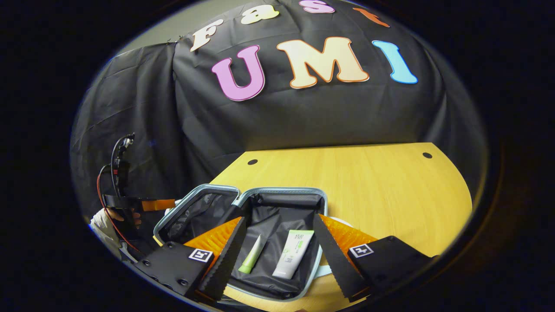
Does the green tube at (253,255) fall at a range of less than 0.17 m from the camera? No
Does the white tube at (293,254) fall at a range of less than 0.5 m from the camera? Yes
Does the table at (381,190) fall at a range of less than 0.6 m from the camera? Yes
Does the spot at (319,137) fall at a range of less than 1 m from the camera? Yes
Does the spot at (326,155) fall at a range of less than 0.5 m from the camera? No
